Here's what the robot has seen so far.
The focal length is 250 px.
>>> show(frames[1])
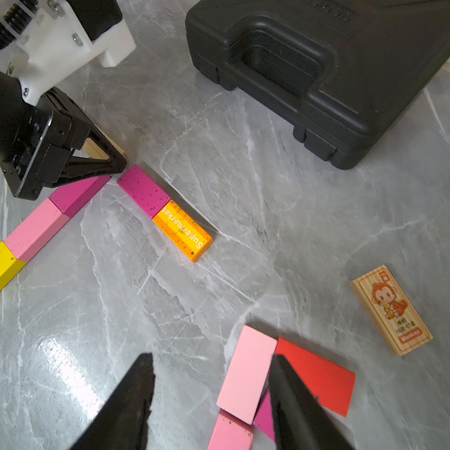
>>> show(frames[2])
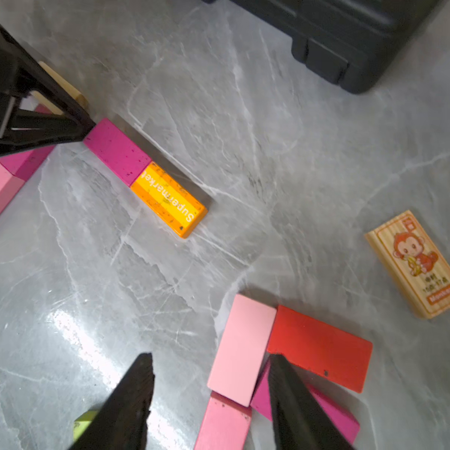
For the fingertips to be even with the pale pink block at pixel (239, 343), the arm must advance 5.7 cm.
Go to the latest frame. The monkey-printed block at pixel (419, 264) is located 15.2 cm from the end effector's fingertips.
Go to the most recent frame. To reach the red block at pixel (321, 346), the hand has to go right.
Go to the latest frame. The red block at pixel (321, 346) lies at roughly 16.3 cm from the camera.
